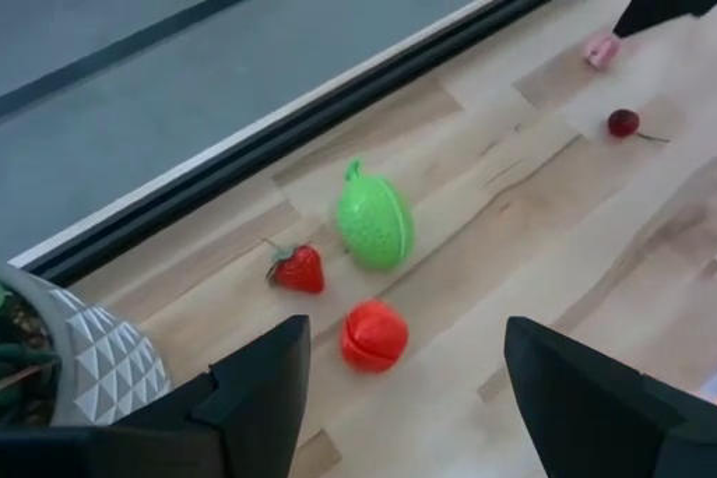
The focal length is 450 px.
1. How far is it, along the gripper's heading, from the fingertips to the red ball? Use a full sentence.
In the gripper's forward direction, the gap from the tips to the red ball measures 6 inches.
2. How far away is the tiny red strawberry from the hand's fingertips? Use a full sentence.
The tiny red strawberry is located 8 inches from the end effector's fingertips.
3. Lining up with the red ball — what's the left/right and up/down move for the gripper? Use a full sentence.
You point straight at the red ball after moving 0 inches to the left and 3 inches down.
